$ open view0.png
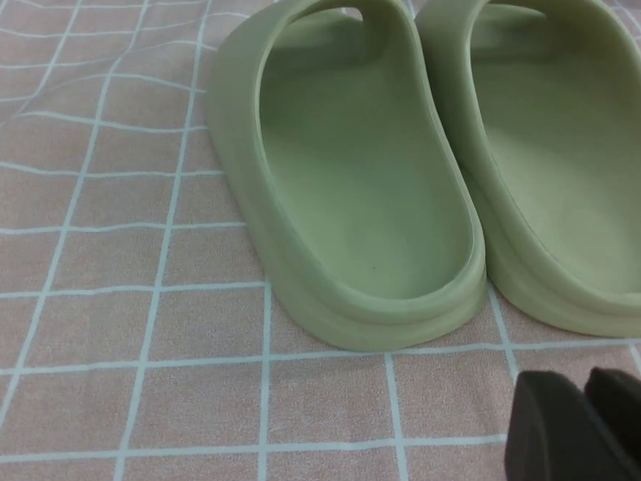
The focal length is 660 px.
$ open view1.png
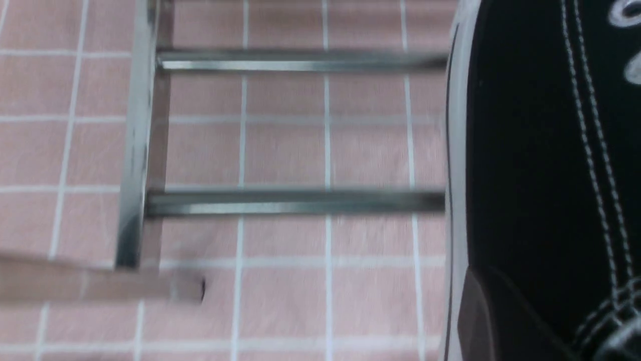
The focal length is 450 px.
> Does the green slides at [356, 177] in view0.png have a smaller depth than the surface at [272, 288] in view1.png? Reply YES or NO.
NO.
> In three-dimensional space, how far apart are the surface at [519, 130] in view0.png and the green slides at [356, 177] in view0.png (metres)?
About 0.090 metres.
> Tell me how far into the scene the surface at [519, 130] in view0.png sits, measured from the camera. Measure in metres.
About 0.341 metres.
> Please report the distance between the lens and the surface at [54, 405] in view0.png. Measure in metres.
About 0.248 metres.
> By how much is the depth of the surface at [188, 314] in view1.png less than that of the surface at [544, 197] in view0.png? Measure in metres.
0.066 metres.
